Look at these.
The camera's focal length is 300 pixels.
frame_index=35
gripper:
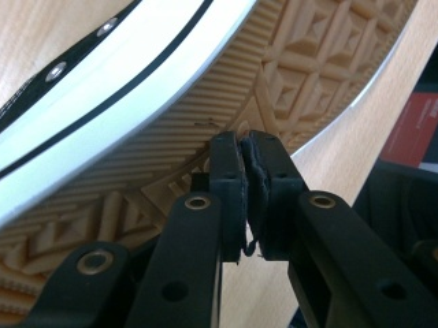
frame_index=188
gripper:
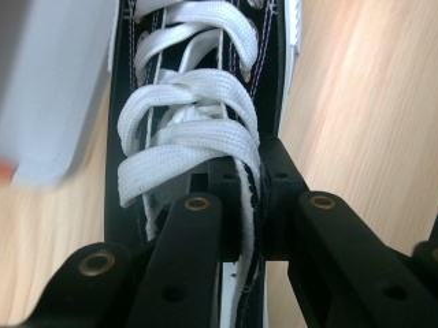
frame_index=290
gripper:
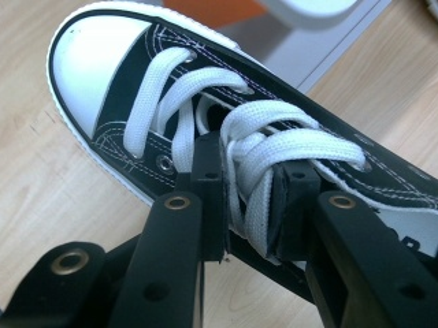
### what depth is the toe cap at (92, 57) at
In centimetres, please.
It's 14.3 cm away.

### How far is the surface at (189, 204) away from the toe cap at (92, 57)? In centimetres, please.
10.5 cm or so.

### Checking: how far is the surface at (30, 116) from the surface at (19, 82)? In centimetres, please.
I'd say 4.1 cm.

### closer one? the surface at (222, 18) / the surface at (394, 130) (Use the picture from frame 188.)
That's the surface at (222, 18).

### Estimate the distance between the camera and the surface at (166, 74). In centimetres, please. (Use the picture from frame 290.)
12.2 cm or so.

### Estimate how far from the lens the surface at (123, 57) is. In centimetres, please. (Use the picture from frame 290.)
Around 13.7 cm.

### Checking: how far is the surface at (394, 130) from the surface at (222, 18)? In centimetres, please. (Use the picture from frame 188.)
I'd say 12.9 cm.

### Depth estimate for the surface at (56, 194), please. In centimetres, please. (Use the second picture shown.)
That's 18.7 cm.

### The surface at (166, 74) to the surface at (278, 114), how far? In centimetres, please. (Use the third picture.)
Somewhere around 5.0 cm.

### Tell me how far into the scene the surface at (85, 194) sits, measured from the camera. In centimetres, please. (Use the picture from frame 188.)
Around 18.6 cm.

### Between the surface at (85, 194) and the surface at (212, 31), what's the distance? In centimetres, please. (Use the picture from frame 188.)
It's about 12.8 cm.

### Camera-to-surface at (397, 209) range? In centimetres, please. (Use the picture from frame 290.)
It's 9.6 cm away.

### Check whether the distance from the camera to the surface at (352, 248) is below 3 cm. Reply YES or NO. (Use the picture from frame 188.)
NO

